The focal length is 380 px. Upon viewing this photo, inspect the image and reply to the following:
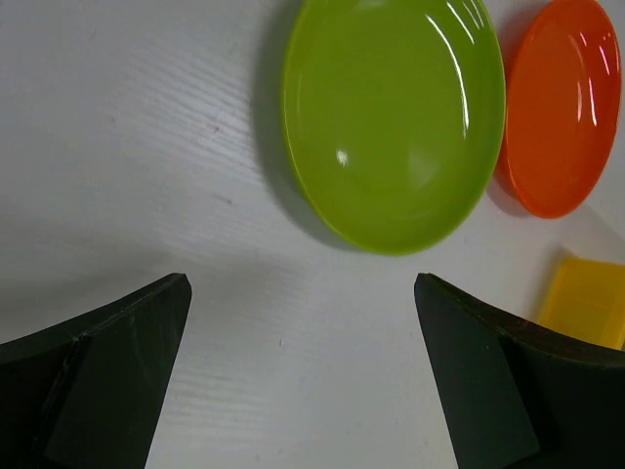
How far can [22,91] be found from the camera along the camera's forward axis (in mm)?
125

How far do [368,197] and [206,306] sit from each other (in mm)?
96

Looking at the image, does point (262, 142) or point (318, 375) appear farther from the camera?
point (318, 375)

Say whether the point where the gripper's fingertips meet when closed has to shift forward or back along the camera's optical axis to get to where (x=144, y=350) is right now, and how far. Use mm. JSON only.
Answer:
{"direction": "back", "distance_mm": 37}

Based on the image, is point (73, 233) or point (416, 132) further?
point (416, 132)

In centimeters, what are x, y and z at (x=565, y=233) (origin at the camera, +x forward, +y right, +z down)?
(32.6, 21.6, -0.6)

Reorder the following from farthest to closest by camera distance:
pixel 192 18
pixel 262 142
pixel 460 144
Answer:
1. pixel 460 144
2. pixel 262 142
3. pixel 192 18

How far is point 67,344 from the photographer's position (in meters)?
0.08

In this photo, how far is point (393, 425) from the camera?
0.26m

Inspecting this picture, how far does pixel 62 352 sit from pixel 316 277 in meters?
0.13

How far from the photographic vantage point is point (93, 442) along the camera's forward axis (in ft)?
0.29

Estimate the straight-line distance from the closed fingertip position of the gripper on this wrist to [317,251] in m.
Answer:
0.05

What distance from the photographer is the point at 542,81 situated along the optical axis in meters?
0.26

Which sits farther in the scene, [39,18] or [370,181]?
[370,181]

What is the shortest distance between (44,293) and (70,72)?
79mm

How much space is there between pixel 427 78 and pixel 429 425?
0.771ft

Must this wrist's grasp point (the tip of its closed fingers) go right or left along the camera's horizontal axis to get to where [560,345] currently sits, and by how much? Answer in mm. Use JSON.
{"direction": "right", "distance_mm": 56}

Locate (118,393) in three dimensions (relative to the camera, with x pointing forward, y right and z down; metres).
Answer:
(0.098, -0.051, 0.040)

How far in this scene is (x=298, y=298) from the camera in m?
0.20

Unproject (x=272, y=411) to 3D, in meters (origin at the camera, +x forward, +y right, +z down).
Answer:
(0.202, -0.023, 0.091)

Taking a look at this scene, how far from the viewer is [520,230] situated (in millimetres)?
290

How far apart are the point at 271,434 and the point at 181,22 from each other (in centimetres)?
19.9

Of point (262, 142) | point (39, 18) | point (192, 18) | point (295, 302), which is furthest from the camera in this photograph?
point (295, 302)

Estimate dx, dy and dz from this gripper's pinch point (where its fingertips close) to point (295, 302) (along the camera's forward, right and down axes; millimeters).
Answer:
(47, -4, 16)

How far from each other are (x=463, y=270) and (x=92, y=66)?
237 millimetres

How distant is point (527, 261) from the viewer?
30.4cm

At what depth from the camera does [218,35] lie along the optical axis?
0.500ft
